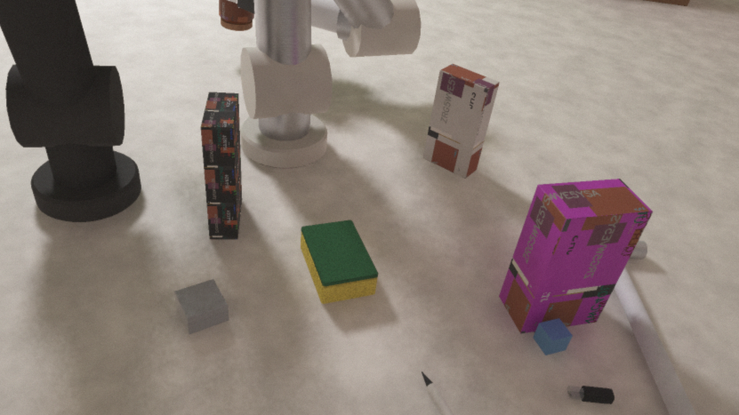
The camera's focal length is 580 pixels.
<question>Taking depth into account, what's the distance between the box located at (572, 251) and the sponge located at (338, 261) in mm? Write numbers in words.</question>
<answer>Two hundred seventy-two millimetres</answer>
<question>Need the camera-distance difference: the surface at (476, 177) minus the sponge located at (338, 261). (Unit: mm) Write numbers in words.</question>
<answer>Two hundred forty-nine millimetres</answer>
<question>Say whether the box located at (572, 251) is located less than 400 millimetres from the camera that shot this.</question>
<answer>No</answer>
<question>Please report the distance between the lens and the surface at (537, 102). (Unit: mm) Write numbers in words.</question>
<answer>One thousand two hundred eleven millimetres</answer>
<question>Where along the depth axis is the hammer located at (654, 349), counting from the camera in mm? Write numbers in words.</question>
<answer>Six hundred seventy millimetres</answer>
